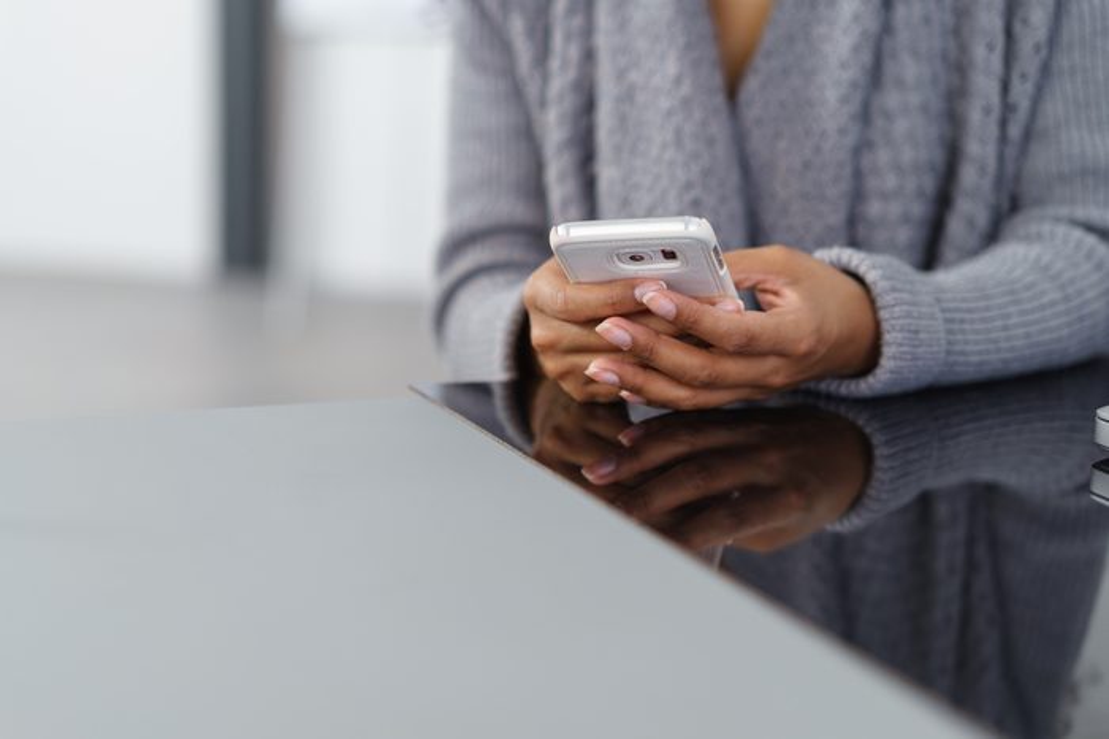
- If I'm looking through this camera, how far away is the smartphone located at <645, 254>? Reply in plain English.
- Looks like 772 millimeters.
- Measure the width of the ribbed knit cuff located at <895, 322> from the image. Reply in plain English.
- 74 millimeters, roughly.
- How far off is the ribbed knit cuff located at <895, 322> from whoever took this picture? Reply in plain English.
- About 875 millimeters from the camera.
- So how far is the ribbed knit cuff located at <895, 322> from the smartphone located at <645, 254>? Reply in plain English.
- I'd say 166 millimeters.
